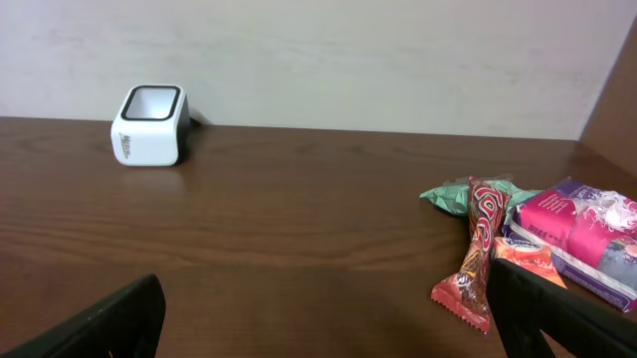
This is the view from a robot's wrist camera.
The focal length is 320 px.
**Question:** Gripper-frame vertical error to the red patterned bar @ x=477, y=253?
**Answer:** down: 12.3 centimetres

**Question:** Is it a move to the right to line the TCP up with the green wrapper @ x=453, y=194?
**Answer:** yes

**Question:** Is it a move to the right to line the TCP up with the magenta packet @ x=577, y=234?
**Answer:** yes

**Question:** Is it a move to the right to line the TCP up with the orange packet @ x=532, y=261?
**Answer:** yes

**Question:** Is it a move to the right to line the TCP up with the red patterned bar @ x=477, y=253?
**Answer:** yes

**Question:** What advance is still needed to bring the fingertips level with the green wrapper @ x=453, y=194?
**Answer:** 27.6 centimetres

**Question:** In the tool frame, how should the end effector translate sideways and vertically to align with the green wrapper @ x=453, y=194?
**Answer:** right: 16.5 centimetres; down: 10.9 centimetres

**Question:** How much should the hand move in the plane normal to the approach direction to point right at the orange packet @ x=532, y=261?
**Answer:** right: 20.5 centimetres; down: 12.7 centimetres

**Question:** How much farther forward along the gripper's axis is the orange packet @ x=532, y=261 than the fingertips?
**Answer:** 17.3 centimetres

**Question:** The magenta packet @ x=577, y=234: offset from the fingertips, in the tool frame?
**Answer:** right: 25.7 centimetres; down: 11.0 centimetres; forward: 19.3 centimetres

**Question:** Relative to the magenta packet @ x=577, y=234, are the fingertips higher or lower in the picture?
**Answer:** lower

